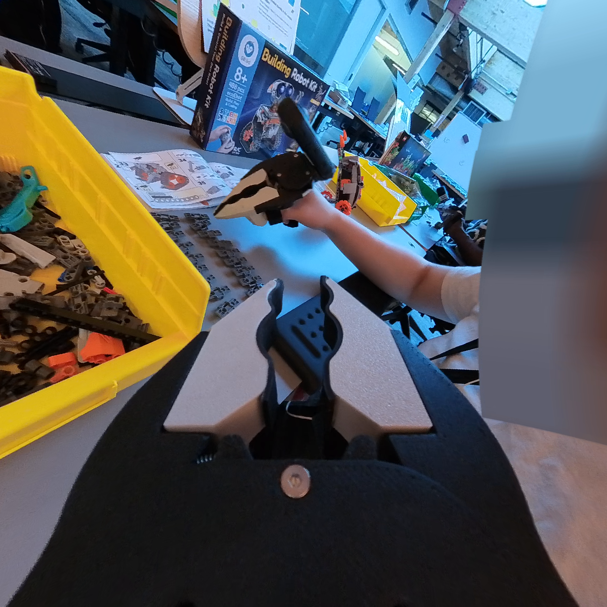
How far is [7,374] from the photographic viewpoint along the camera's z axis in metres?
0.17

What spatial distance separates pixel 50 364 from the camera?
18.9cm

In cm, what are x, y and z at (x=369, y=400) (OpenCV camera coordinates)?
(1.8, 2.6, 7.0)

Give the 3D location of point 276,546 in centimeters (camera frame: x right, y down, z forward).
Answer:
(-0.5, 4.0, 4.2)

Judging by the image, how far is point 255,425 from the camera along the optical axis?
72mm

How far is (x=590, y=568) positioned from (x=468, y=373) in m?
0.17

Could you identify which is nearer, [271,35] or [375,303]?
[375,303]

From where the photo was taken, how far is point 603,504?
0.18 meters

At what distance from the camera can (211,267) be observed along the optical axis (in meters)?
0.35

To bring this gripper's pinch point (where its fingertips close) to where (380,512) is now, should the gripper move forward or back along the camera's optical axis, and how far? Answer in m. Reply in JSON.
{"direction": "back", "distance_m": 0.107}

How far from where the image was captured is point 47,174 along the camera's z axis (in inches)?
10.33

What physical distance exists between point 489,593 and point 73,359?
260 mm

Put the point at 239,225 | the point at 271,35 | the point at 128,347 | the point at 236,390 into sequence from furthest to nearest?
the point at 271,35
the point at 239,225
the point at 128,347
the point at 236,390

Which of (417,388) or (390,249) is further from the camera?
(390,249)

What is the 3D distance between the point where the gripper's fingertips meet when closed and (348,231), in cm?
32.9

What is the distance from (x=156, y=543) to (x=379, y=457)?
4.9 centimetres

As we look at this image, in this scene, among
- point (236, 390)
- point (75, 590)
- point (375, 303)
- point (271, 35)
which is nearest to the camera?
point (75, 590)

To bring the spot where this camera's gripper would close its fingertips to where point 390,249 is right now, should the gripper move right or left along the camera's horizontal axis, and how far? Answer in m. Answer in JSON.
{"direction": "right", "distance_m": 0.159}

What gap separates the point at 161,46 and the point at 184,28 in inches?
72.08

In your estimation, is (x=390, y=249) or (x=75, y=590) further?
(x=390, y=249)

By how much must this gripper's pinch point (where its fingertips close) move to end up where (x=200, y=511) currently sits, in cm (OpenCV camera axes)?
(-1.8, 5.2, -10.7)

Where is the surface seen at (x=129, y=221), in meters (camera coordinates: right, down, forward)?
(-0.147, -0.069, 0.216)

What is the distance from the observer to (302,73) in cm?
57.9

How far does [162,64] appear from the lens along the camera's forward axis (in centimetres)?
256.5

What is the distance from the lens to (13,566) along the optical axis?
0.446 feet

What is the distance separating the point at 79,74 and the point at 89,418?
65.7 cm

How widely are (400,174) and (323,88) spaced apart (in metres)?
0.54
